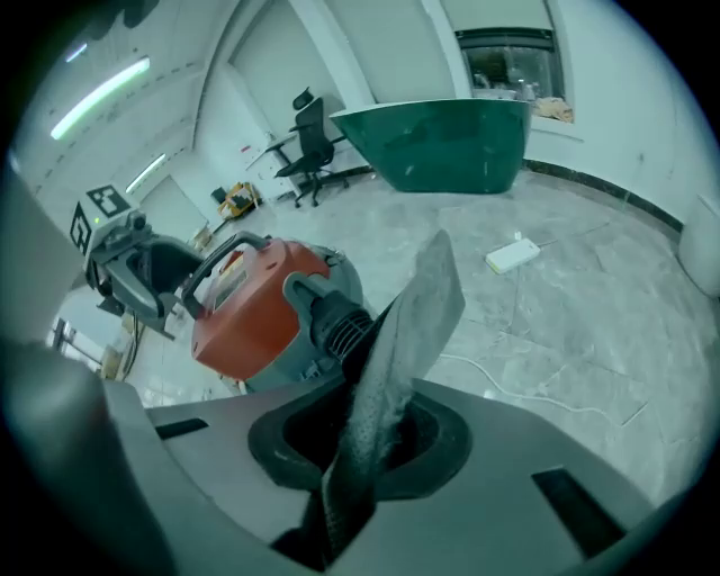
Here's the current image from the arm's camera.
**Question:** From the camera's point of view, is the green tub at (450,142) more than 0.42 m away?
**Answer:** yes

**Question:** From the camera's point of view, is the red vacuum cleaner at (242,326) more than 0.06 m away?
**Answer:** yes

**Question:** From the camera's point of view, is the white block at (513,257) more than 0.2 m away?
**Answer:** yes

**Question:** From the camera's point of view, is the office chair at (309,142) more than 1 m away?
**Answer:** yes

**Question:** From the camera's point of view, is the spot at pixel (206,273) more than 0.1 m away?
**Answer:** yes

